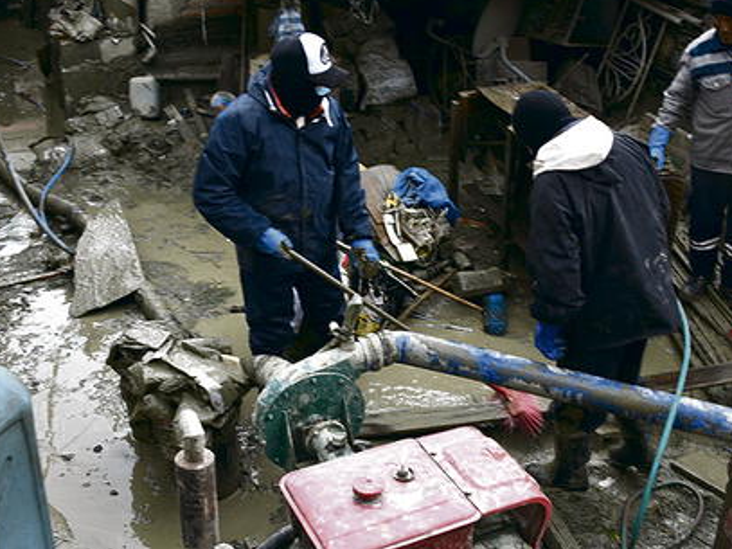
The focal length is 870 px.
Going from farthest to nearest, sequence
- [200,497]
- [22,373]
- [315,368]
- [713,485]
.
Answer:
[22,373] > [713,485] > [315,368] > [200,497]

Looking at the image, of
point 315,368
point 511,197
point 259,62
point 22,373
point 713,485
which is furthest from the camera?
point 259,62

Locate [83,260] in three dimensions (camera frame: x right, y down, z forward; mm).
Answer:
(-2152, -109, 6784)

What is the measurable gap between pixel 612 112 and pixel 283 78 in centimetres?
560

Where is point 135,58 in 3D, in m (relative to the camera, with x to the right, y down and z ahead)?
(-2.63, -2.48, 10.18)

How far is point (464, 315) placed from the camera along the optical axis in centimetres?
664

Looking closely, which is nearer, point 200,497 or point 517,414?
point 200,497

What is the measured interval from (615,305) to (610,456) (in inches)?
46.1

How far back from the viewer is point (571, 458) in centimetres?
451

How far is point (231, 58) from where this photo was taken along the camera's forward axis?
32.4 ft

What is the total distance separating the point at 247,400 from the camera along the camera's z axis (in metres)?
5.42

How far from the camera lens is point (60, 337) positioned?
6194 millimetres

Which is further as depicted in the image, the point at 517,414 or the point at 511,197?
the point at 511,197

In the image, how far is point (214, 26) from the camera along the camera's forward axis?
10.3 metres

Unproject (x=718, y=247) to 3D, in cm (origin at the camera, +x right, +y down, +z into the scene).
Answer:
(266, -20, 645)

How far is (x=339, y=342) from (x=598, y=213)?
4.37 ft

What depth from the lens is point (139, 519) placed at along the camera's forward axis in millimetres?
4514

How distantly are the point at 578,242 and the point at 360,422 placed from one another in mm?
1293

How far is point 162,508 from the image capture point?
4.58m

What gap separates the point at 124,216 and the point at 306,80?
4.14m

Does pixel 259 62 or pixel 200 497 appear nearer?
pixel 200 497

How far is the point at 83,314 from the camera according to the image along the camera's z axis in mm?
6434

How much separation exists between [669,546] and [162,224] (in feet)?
17.8
